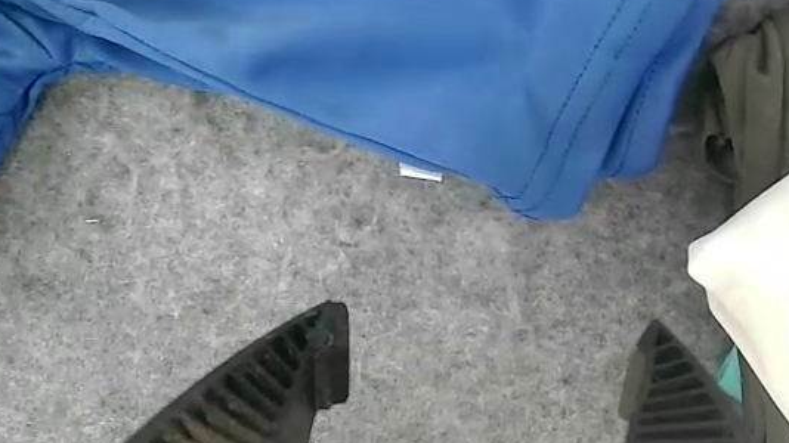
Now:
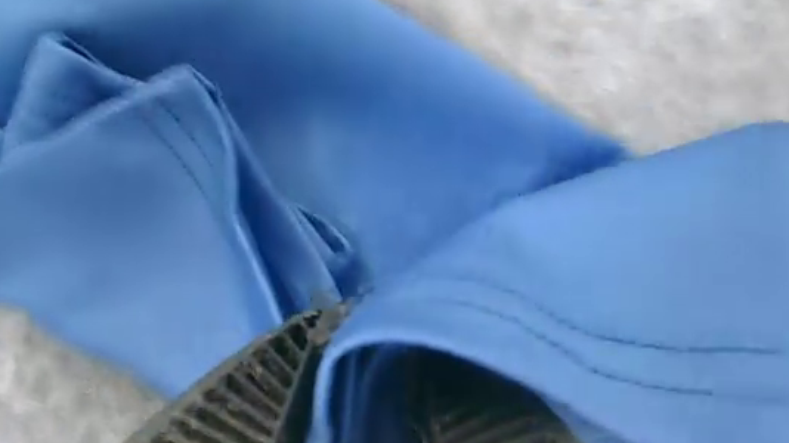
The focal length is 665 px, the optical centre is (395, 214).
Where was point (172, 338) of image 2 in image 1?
out of view
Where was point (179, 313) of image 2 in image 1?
out of view
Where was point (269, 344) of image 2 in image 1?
on the gripper
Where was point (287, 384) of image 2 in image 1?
on the gripper
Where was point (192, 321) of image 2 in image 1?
out of view
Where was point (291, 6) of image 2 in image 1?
out of view
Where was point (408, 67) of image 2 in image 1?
out of view
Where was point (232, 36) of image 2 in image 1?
out of view
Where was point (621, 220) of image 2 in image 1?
out of view
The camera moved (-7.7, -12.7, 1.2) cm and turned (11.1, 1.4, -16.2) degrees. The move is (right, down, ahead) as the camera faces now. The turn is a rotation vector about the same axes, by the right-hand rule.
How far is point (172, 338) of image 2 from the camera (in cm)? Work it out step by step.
In image 1: out of view, so can't triangulate
Estimated depth: about 15.7 cm
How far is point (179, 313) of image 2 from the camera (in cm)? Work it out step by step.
In image 1: out of view, so can't triangulate
Estimated depth: about 15.6 cm
